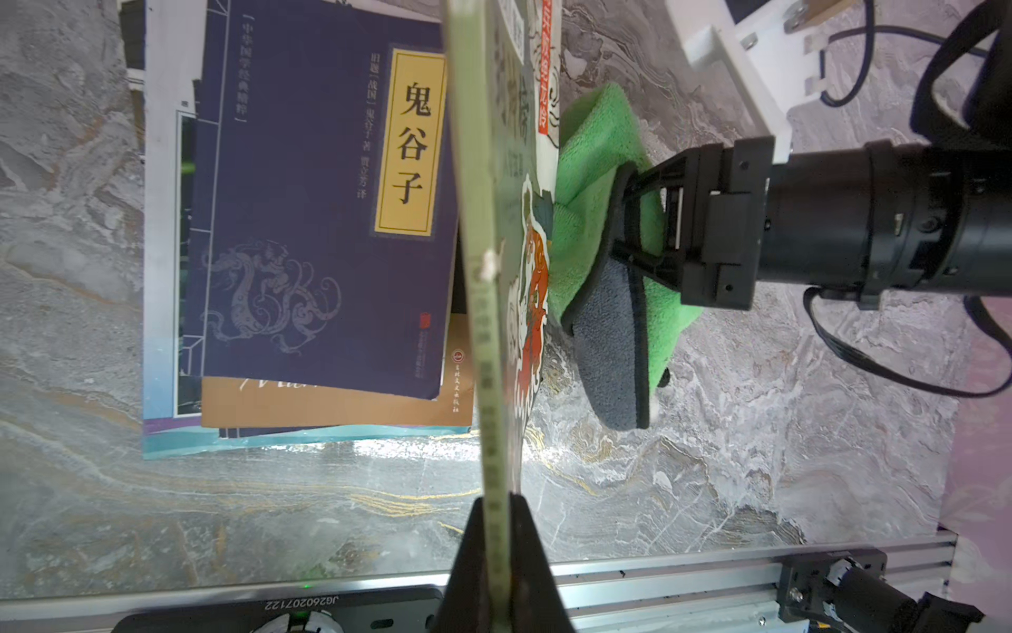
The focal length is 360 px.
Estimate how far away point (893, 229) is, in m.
0.143
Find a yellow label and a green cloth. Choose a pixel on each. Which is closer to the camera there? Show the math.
Yellow label: at (412, 135), depth ~ 18.2 cm
Green cloth: at (599, 130), depth ~ 20.7 cm
Comparison: 18.2 < 20.7
Closer: yellow label
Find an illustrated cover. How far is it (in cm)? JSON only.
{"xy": [324, 220], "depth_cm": 18.3}
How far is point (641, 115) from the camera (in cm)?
30.9
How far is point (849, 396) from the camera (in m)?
0.443
